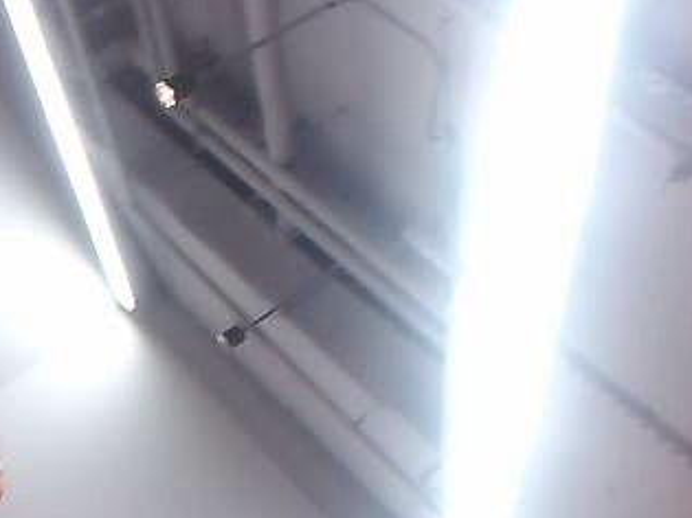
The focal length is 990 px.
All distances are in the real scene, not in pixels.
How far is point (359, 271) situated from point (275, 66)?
1.07 meters

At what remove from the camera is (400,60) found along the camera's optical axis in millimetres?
4010

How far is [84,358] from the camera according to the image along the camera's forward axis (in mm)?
6097

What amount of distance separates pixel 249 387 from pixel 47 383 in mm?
1242

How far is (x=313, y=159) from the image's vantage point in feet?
17.07

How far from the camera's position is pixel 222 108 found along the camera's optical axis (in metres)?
5.66

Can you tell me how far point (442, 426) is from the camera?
4771mm

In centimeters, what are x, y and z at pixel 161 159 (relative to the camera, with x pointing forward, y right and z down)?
(631.0, -117.4, -63.8)

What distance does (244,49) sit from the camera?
16.877 feet

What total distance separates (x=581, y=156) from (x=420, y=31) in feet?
5.64

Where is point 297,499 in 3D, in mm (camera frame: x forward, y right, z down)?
(5481, -267, 1341)

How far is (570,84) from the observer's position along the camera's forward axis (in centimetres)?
209.6

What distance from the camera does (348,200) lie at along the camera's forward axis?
5099 millimetres

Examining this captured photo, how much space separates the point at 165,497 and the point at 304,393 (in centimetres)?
100.5

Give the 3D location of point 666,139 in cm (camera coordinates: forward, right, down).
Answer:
(212.8, 65.3, -24.2)

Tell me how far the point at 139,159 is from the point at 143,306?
0.97 m

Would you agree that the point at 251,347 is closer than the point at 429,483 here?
No

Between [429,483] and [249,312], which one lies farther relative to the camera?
[249,312]

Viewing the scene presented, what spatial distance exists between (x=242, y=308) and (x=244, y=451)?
86.7 centimetres

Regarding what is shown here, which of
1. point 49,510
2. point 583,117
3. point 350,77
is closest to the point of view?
point 583,117

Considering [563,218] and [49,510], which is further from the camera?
[49,510]

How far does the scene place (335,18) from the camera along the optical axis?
13.892 feet

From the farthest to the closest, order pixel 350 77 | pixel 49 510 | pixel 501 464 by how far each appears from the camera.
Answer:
pixel 49 510
pixel 350 77
pixel 501 464
